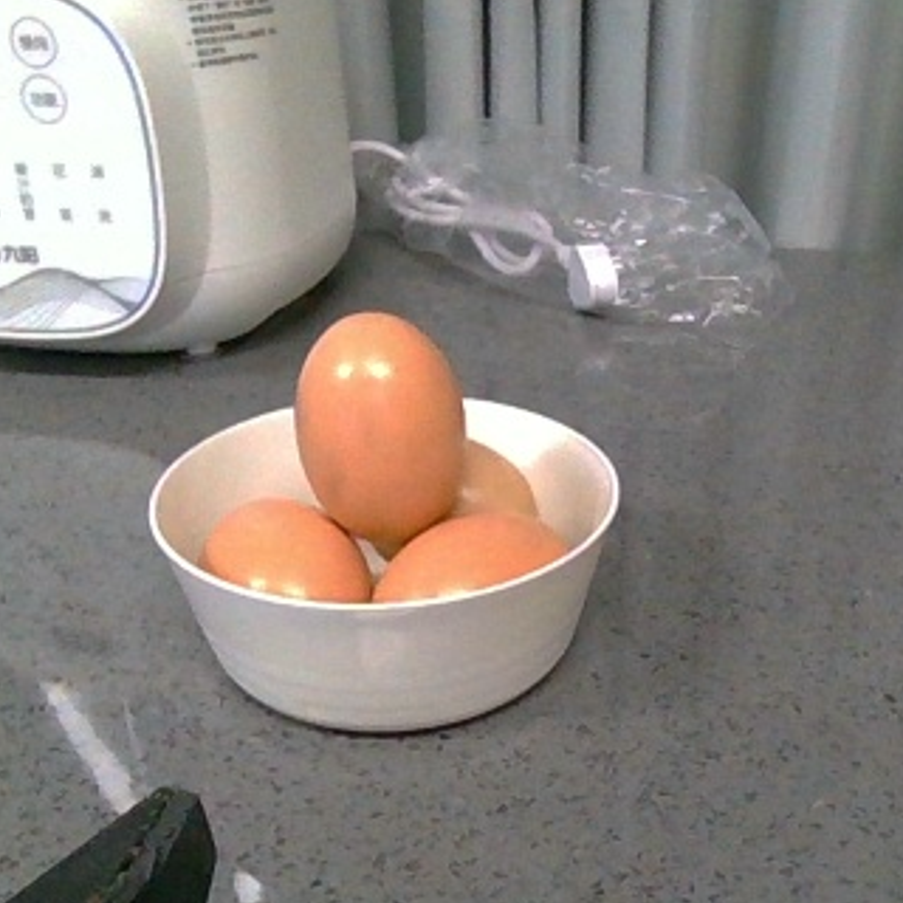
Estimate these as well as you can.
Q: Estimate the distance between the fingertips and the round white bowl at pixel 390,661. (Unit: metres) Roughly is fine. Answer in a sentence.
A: From the end effector fingertips to the round white bowl at pixel 390,661 it is 0.16 m.
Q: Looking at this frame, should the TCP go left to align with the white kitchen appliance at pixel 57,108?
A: yes
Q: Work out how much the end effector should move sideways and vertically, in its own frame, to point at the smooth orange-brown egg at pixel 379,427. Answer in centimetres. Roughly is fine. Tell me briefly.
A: Go 5 cm left and 3 cm down.
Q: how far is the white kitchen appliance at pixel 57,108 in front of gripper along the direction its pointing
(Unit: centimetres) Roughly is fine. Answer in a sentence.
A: In the gripper's forward direction, the gap from the tips to the white kitchen appliance at pixel 57,108 measures 36 cm.
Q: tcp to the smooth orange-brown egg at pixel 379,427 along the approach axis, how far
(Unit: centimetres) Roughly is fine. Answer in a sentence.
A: Counting only the direction the gripper points, the smooth orange-brown egg at pixel 379,427 is ahead of the jaw tips by 17 cm.
